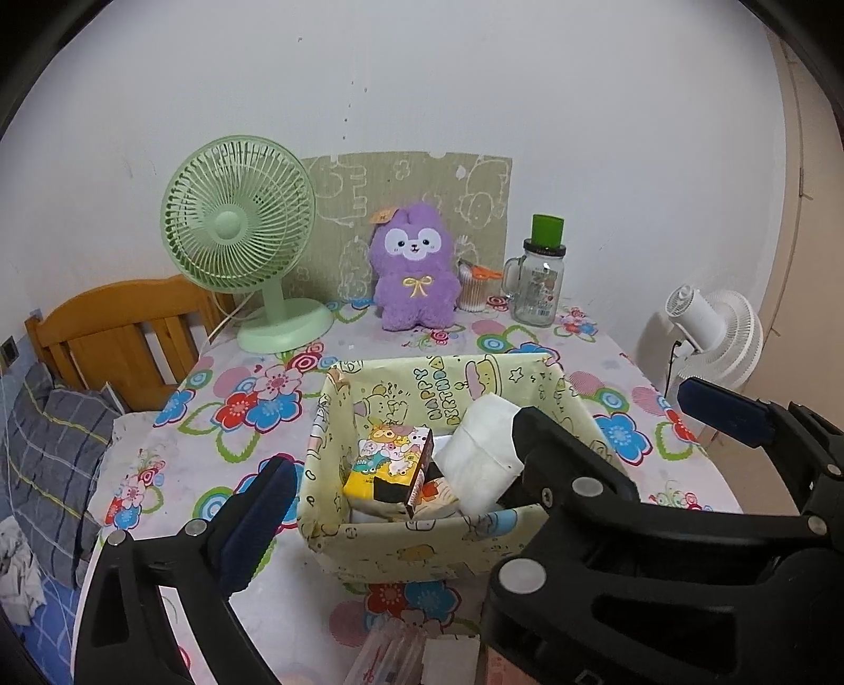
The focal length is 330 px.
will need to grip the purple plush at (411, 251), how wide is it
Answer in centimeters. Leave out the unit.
12.2
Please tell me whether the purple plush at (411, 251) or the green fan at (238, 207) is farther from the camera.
purple plush
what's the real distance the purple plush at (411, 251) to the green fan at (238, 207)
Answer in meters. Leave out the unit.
0.270
